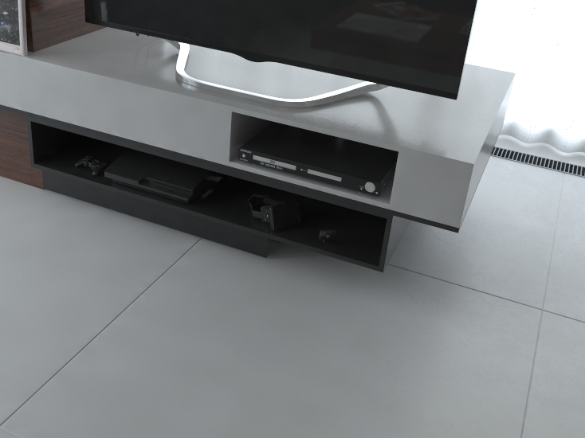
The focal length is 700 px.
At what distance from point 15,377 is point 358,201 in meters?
0.98

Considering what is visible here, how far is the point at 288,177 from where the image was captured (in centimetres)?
199

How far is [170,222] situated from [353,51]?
0.82 metres

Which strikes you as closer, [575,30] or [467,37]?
[467,37]

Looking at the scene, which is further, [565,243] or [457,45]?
[565,243]

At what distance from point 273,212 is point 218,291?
0.93 feet

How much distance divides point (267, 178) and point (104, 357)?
66 centimetres

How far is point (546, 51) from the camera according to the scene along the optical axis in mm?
3035

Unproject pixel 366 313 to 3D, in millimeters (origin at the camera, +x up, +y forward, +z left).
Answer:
(-268, 2031, -209)

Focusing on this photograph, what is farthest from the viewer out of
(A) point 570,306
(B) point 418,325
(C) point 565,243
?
(C) point 565,243

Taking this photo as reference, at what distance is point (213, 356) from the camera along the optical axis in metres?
1.81

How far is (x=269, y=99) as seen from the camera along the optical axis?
2.00m

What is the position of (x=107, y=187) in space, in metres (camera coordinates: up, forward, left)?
(0.10, 2.28, 0.60)

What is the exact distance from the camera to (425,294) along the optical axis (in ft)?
7.02

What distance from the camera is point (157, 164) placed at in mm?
2291

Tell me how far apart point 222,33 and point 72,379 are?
1078mm

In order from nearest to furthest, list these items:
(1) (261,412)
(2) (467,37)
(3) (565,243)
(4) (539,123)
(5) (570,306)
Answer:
(1) (261,412) < (2) (467,37) < (5) (570,306) < (3) (565,243) < (4) (539,123)

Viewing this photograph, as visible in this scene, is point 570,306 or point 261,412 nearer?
point 261,412

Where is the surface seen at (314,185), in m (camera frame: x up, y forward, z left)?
(0.09, 1.97, -0.06)

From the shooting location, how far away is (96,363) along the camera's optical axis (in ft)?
5.74

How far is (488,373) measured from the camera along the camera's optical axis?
186cm

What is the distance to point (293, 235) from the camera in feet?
6.92

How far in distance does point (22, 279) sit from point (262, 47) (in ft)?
3.19
